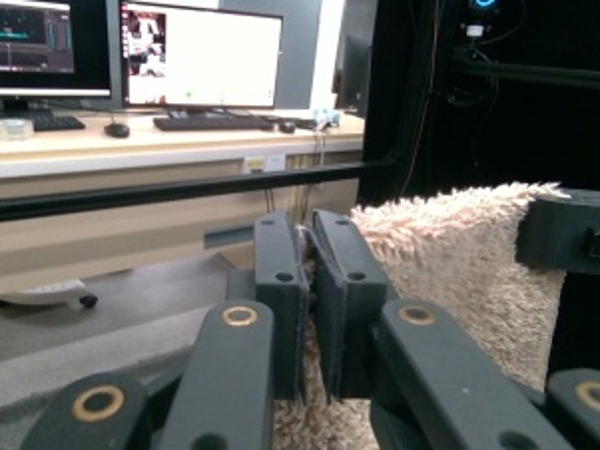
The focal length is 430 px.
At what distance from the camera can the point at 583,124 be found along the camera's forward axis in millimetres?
1176

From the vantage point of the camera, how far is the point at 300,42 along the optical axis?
165.01 inches

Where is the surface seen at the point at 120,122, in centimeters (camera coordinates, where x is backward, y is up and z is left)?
(-142.2, 35.1, 61.5)

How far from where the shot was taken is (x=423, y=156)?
4.673 ft

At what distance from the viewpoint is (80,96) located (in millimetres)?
1413

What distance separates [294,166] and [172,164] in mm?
463

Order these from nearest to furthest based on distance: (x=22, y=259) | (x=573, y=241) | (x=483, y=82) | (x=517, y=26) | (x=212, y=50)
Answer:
1. (x=573, y=241)
2. (x=22, y=259)
3. (x=517, y=26)
4. (x=483, y=82)
5. (x=212, y=50)

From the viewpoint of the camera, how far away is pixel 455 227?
163 mm

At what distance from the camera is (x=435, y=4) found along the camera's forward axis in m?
1.22

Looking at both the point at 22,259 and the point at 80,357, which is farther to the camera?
the point at 80,357

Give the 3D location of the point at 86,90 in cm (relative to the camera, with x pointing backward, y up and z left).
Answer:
(-141.9, 46.5, 73.6)

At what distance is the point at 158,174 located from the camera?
4.127 ft

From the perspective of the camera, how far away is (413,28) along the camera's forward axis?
1.27 metres

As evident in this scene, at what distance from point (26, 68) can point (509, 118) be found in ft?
4.89

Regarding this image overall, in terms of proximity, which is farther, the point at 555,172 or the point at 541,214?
the point at 555,172

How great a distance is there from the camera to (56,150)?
1083mm

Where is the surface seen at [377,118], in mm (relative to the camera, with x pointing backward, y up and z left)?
(-1362, 329, -235)

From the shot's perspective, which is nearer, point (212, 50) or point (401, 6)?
point (401, 6)

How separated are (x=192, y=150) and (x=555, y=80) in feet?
3.21

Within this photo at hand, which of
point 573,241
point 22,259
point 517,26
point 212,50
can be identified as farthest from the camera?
point 212,50

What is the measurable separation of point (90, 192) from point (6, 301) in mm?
1075

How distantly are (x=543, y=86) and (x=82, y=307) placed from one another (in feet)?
5.63

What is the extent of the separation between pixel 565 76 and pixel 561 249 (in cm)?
116.9
